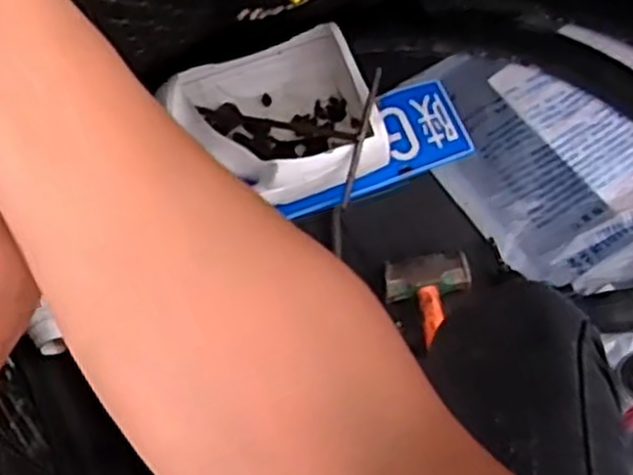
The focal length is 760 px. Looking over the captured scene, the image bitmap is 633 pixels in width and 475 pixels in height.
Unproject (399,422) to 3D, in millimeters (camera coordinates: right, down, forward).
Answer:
(26, 59, 238)

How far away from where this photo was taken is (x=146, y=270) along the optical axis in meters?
0.25

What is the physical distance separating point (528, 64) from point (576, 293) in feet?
1.19

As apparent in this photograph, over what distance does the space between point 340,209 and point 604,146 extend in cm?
38.5

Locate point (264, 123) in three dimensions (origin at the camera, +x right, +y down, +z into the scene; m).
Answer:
(-0.070, -0.160, 1.109)

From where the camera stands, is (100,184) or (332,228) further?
(332,228)

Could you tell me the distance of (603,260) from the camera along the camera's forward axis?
964mm

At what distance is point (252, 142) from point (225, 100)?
0.07 m

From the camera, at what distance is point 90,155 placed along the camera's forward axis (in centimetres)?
26.5

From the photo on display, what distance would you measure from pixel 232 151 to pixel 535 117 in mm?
429

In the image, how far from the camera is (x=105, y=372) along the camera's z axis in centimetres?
25.6

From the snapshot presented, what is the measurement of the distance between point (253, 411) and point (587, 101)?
964 millimetres

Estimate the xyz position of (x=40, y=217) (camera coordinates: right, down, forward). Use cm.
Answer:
(-9.0, -0.6, 27.0)

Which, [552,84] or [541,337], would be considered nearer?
[541,337]

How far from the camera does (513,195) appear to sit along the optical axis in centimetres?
102.3

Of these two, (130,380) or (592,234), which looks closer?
(130,380)

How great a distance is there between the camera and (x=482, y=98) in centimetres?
109.4

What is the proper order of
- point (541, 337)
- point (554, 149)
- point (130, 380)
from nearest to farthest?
point (130, 380)
point (541, 337)
point (554, 149)

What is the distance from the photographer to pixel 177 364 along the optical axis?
24.3 centimetres

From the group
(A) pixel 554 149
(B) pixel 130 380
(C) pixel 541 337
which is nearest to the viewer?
(B) pixel 130 380

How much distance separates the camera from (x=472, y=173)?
3.405 ft

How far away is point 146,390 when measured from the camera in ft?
0.82

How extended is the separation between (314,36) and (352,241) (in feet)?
0.99
